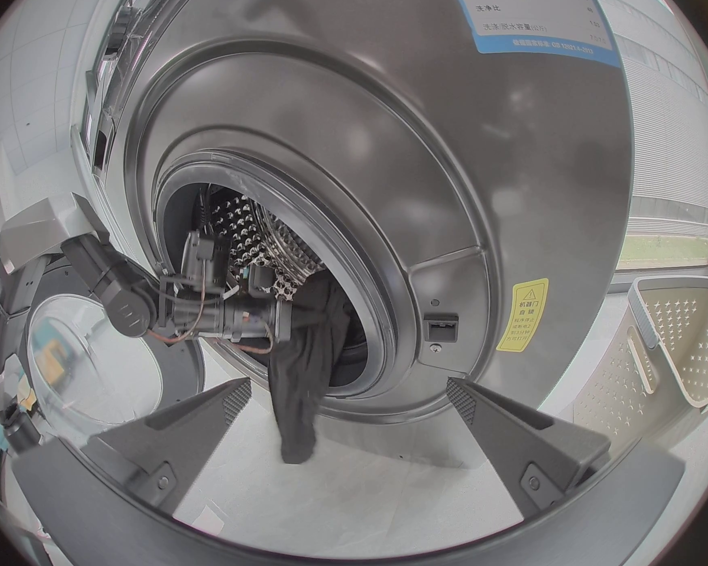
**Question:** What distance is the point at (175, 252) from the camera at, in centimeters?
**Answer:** 22.8 cm

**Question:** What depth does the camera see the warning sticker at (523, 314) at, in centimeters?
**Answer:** 9.9 cm

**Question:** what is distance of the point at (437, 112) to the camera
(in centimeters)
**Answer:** 6.3 cm

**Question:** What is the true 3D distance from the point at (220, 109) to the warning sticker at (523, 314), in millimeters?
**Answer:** 214 mm

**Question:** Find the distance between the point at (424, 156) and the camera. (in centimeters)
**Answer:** 7.7 cm

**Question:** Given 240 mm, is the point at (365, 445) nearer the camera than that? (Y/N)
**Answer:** N

